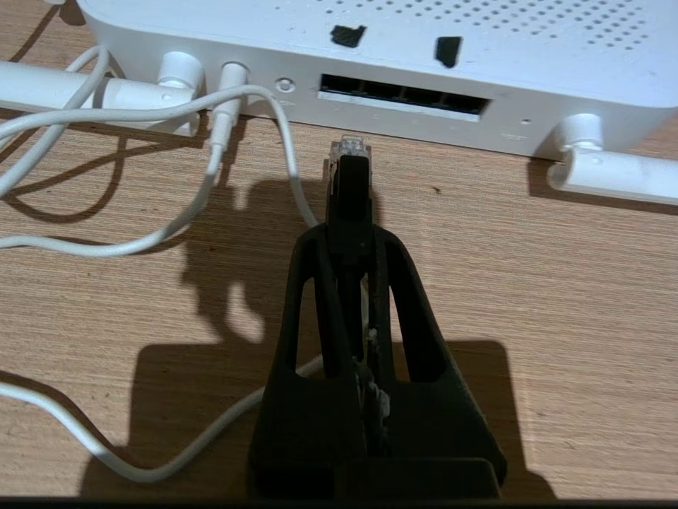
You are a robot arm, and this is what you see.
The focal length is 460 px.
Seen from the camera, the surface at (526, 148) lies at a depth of 7.0 inches.
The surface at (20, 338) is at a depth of 5.1 inches.
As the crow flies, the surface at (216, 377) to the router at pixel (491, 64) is 5.0 inches.
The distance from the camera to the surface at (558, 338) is 6.2 inches.
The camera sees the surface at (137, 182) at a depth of 6.0 inches.
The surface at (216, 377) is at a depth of 5.2 inches.
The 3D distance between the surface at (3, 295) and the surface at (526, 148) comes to 7.2 inches.
